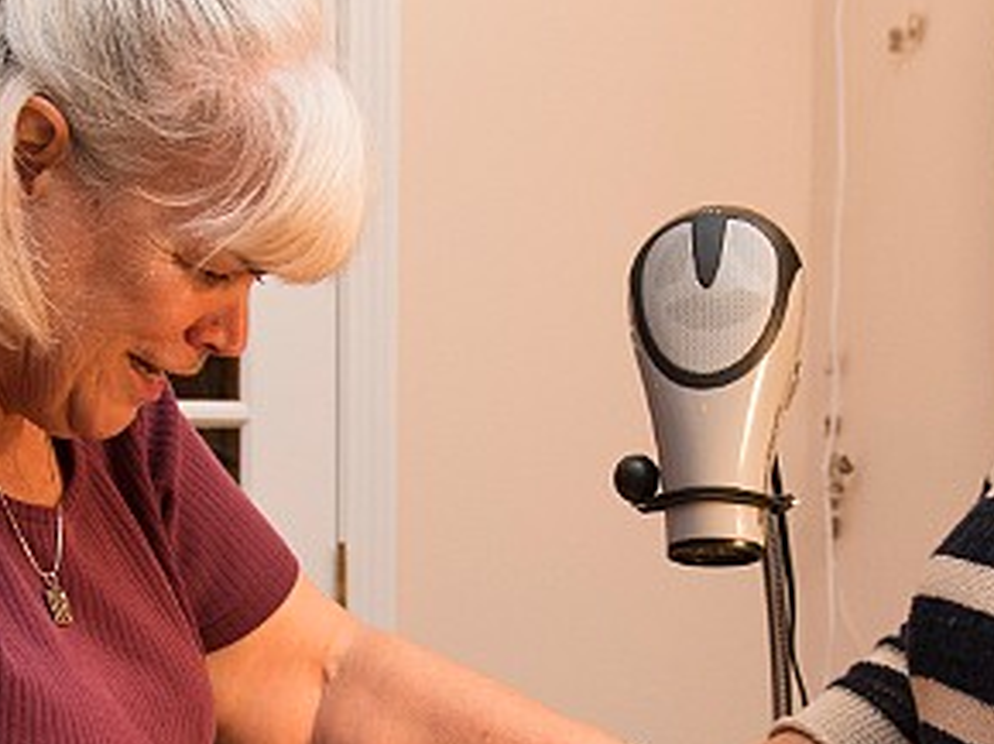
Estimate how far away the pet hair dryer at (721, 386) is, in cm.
151.6
